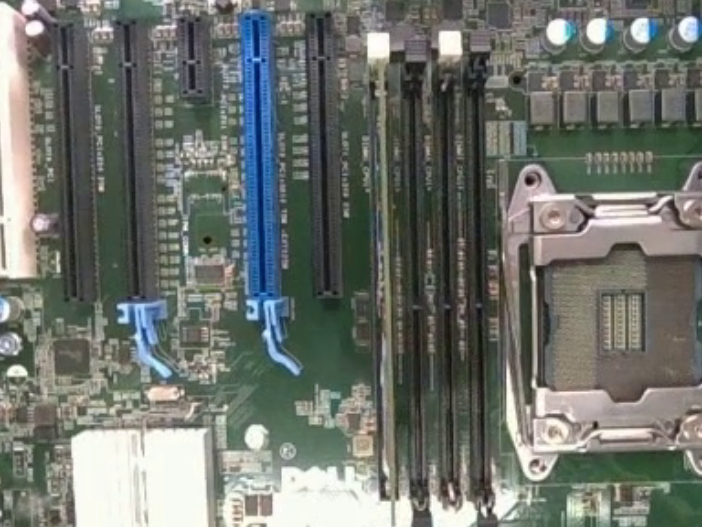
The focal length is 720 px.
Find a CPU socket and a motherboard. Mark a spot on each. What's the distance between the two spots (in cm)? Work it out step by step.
CPU socket: pixel (627, 359), depth: about 23.5 cm
Motherboard: pixel (445, 209), depth: about 23.6 cm
Difference across the image: about 7.7 cm
Depth difference = 23.6 - 23.5 = 0.1 cm
Total distance = sqrt(difference across the image^2 + depth difference^2) = sqrt(7.7^2 + 0.1^2) = 7.7 cm
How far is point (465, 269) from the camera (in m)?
0.237
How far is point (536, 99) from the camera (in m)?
0.227
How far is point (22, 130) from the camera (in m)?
0.232
